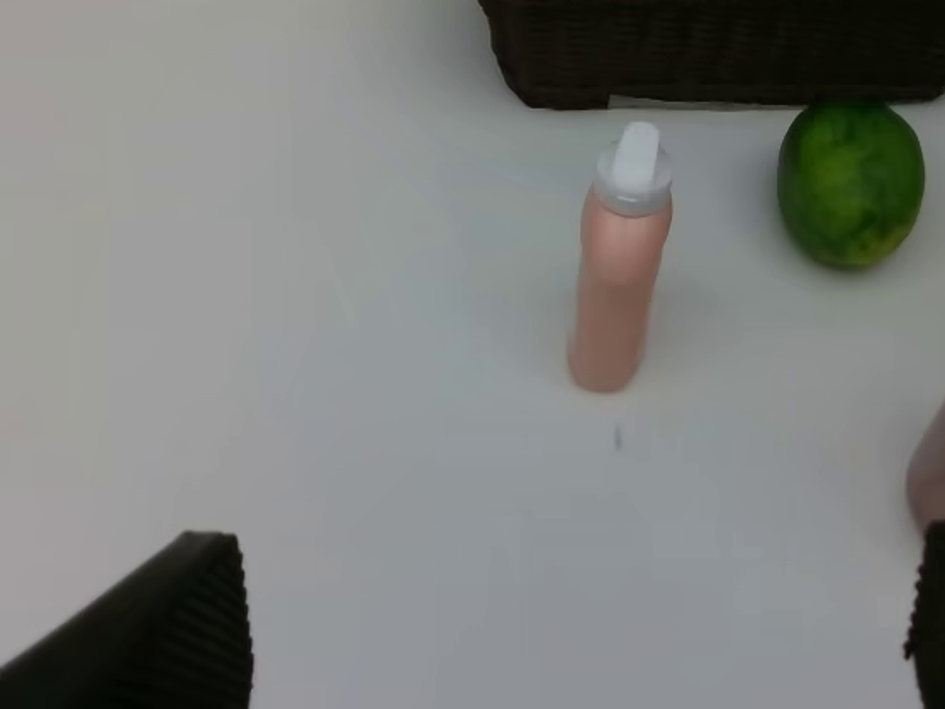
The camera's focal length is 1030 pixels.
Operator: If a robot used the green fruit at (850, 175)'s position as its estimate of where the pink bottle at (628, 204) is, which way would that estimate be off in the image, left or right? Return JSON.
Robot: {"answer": "right"}
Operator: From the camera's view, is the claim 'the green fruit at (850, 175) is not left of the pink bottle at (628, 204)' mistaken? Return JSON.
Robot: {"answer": "no"}
